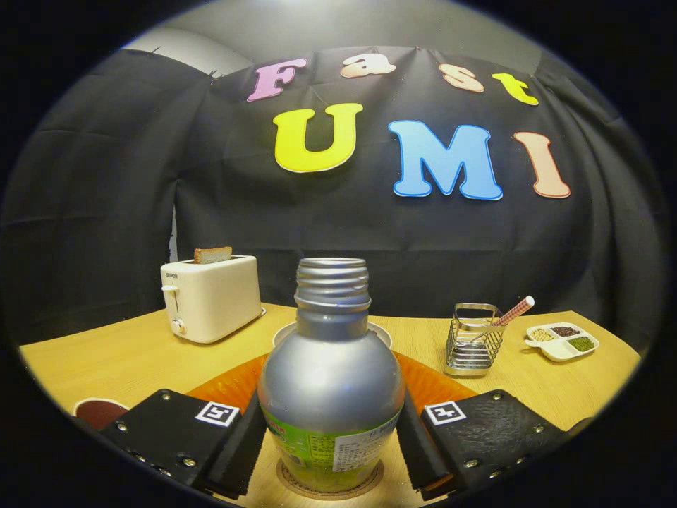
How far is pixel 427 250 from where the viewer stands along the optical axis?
1.891 ft

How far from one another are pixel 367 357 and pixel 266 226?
66.6 cm

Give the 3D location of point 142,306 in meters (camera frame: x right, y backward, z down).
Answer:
(-0.767, -0.642, 0.228)

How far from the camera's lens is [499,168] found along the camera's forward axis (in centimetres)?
51.4

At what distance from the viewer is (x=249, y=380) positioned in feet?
0.306

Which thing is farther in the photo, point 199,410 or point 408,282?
point 408,282

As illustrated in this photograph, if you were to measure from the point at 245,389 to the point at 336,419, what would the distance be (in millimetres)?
49

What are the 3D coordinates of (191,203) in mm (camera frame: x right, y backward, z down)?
(-584, -771, -239)

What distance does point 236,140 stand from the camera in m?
0.719

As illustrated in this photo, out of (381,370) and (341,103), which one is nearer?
(381,370)

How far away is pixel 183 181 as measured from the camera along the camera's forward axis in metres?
0.786

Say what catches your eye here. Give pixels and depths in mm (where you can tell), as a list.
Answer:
- orange mat (436, 389): 85 mm
- cup (381, 332)
- silver bottle (329, 374): 73 mm
- wire holder (472, 341)
- wooden table (126, 360)
- white divided dish (563, 339)

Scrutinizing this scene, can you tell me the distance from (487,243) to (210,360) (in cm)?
68.9

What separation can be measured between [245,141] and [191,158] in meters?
0.308

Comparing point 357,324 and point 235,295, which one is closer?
point 357,324

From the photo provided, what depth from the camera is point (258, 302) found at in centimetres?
49.3

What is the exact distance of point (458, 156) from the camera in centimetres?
54.5

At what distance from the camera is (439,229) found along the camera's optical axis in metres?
0.567
